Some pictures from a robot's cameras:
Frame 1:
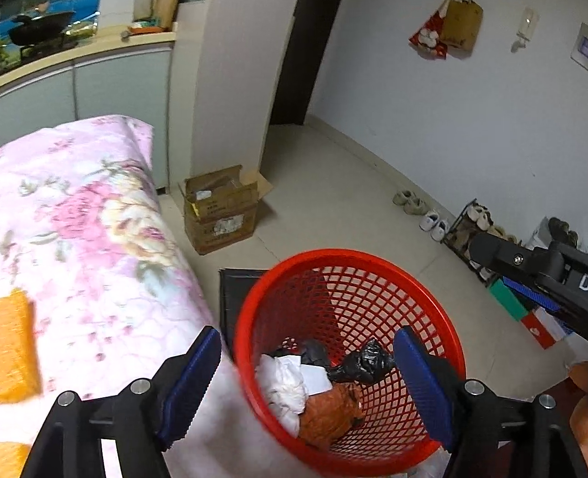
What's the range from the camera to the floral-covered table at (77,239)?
0.18 metres
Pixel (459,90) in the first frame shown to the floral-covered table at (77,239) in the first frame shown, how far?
1.83 metres
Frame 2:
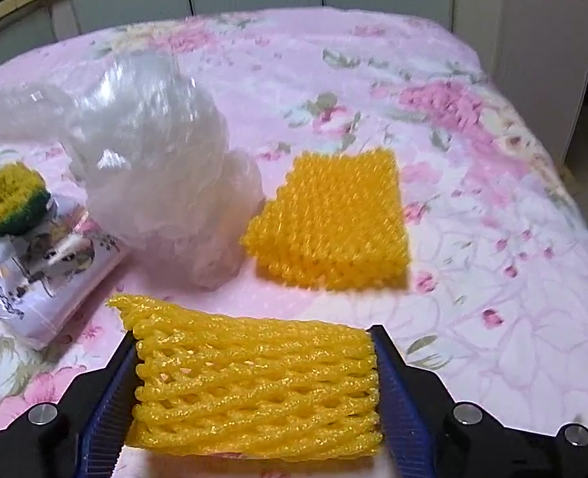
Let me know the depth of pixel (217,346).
0.10 metres
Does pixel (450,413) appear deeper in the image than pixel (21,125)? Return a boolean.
False
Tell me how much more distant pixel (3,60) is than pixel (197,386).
0.64 metres
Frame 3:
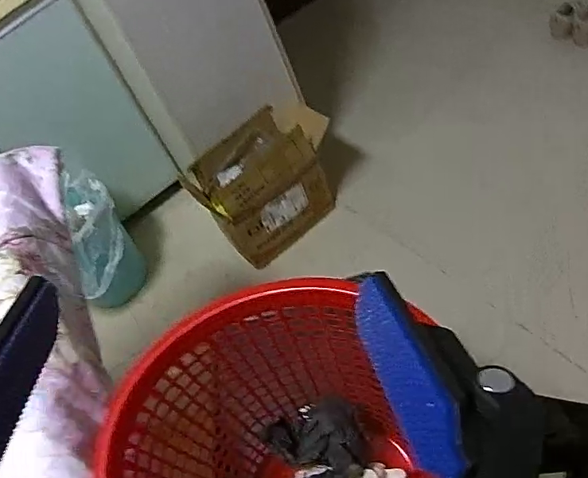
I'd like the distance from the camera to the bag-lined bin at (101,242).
1.10 metres
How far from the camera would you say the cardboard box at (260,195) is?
1.07 metres
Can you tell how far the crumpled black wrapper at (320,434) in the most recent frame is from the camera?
0.34 metres
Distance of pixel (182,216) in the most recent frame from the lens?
1.39 metres
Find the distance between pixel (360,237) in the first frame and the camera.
1.35 metres
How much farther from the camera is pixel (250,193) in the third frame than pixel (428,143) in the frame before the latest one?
0.83 metres
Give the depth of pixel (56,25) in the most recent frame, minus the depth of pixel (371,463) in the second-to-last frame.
0.87 metres
